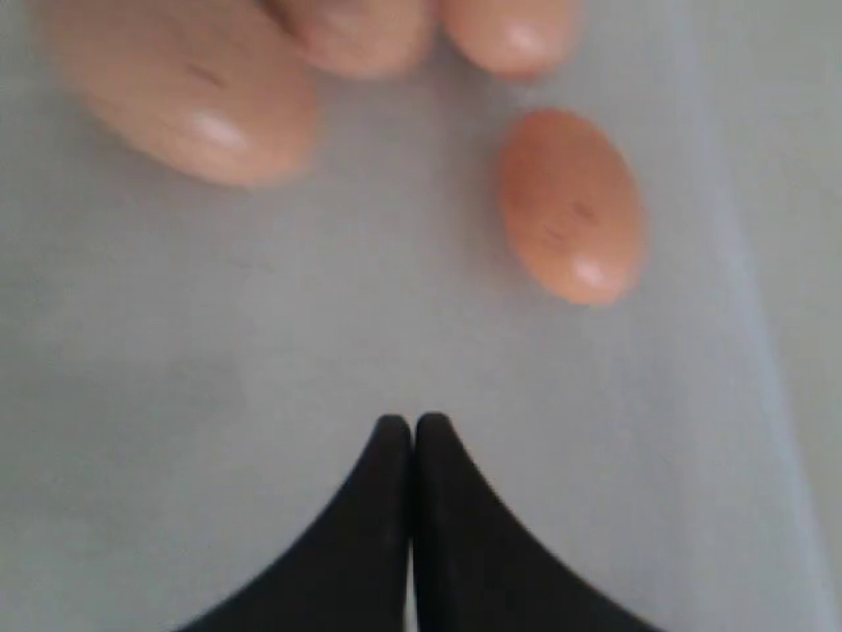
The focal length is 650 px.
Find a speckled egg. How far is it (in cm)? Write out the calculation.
Pixel: (572, 203)
Edge pixels: (545, 108), (596, 303)
Size in pixels = sqrt((596 - 545)^2 + (303 - 108)^2) = 202 px
True size ≈ 6.1 cm
Depth = focal length * true size / size in pixels = 650 * 6.1 / 202 = 19.6 cm
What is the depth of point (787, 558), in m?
0.29
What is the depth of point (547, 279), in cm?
18.5
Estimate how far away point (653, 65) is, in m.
0.27
